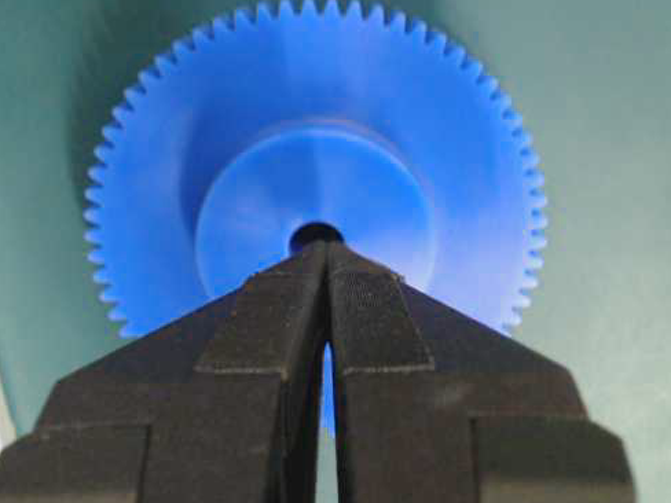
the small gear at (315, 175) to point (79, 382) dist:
9.5 centimeters
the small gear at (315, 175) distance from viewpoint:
18.4 centimeters
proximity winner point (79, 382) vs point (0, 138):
point (79, 382)
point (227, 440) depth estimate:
9.1 centimeters
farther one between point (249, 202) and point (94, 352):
point (94, 352)
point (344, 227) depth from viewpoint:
18.7 centimeters
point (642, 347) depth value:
22.2 centimeters
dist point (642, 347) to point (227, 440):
15.9 centimeters
